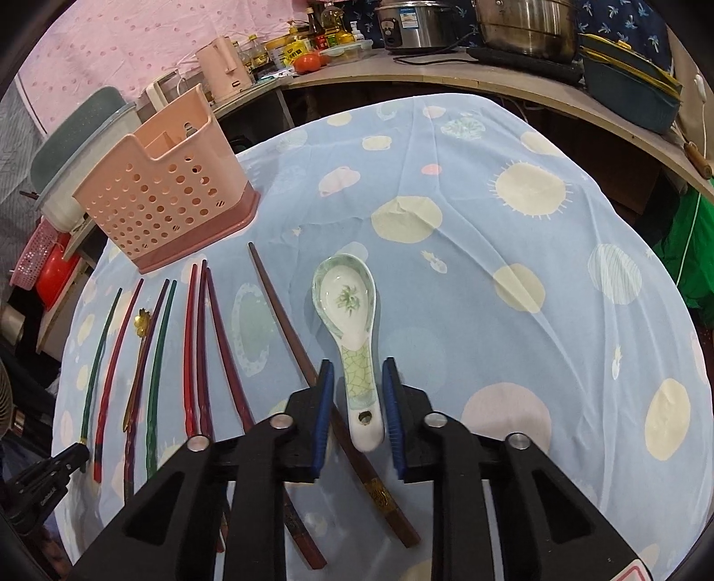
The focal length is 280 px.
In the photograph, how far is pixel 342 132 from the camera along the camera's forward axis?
0.303 meters

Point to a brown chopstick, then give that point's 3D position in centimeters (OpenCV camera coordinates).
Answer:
[285, 322], at (-4.6, 1.4, 17.0)

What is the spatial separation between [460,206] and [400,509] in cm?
19.5

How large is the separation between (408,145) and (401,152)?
0.049ft

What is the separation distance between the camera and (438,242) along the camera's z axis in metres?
0.173

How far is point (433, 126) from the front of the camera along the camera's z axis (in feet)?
0.859

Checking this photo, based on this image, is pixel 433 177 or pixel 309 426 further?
pixel 433 177

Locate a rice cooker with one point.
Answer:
(411,22)

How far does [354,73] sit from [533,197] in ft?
1.976

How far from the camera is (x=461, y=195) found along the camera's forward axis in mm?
194

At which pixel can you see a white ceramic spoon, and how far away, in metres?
[352,330], 0.148 metres

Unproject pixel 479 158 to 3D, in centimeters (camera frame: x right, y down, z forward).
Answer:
(11.1, -13.1, 21.4)

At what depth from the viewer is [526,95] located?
294 mm

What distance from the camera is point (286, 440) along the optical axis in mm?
71

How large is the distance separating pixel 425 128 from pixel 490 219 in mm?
167

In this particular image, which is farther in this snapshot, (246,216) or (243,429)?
(246,216)

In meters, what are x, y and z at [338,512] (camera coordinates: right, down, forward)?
(-0.010, 0.101, 0.104)

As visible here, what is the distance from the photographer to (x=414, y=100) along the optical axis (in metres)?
0.300

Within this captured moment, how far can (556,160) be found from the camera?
7.25 inches

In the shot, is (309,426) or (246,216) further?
(246,216)

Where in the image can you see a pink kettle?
(222, 62)
